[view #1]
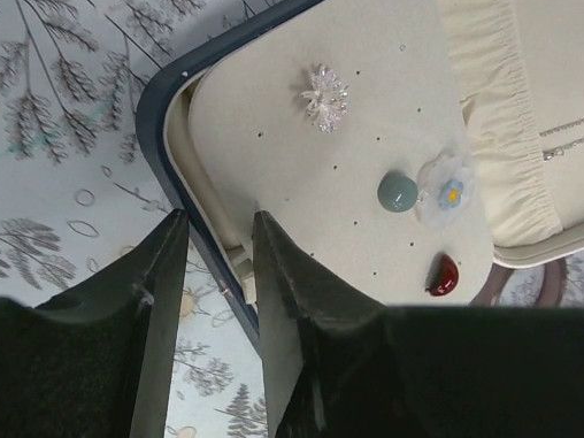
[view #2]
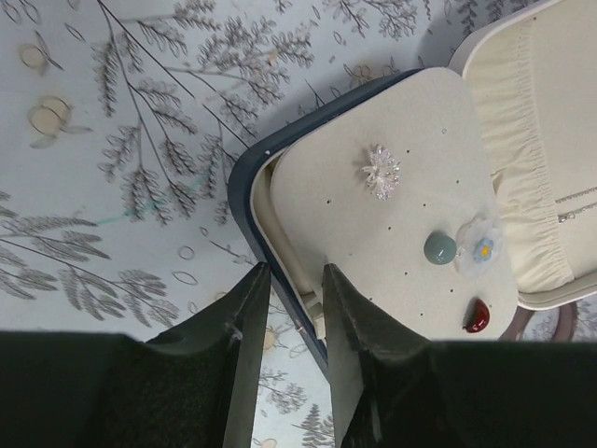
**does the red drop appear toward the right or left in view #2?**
right

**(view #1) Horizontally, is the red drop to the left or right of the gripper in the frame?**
right

